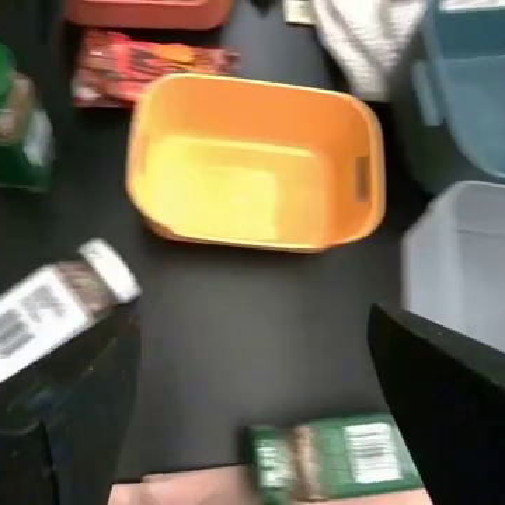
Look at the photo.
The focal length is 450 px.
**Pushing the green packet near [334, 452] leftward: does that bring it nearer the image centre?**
Yes.

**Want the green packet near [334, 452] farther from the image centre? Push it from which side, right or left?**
Left.

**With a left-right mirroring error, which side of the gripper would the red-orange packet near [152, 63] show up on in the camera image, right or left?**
Right.

